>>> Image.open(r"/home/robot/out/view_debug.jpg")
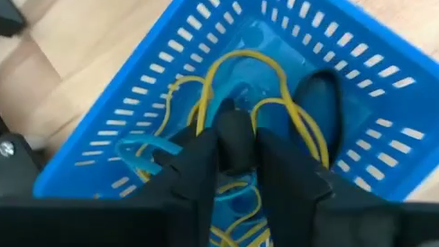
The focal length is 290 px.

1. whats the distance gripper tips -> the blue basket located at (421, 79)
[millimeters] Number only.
70
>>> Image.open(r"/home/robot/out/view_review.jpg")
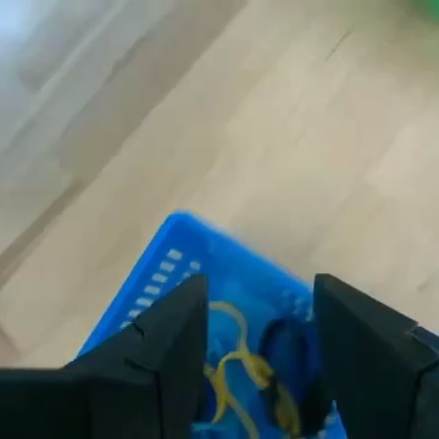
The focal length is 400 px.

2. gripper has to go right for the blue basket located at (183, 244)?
no
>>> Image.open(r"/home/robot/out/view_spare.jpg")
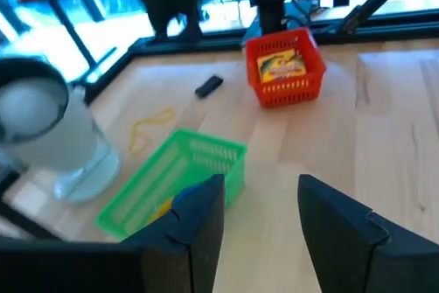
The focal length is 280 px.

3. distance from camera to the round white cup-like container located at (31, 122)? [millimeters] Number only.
316
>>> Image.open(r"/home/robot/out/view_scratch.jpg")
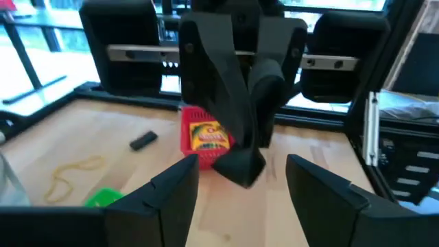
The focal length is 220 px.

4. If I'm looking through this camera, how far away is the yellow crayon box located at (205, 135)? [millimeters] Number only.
455
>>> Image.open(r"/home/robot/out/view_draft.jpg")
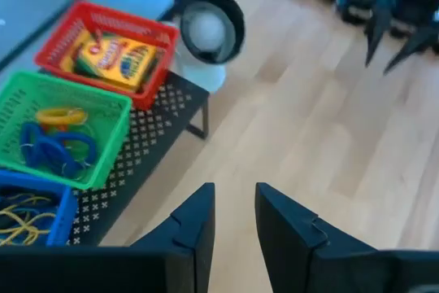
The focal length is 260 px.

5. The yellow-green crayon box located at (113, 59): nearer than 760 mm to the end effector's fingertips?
yes
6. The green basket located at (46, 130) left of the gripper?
yes
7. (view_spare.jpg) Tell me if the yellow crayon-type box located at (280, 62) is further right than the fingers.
yes
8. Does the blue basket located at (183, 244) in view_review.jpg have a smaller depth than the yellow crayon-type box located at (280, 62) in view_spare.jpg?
yes
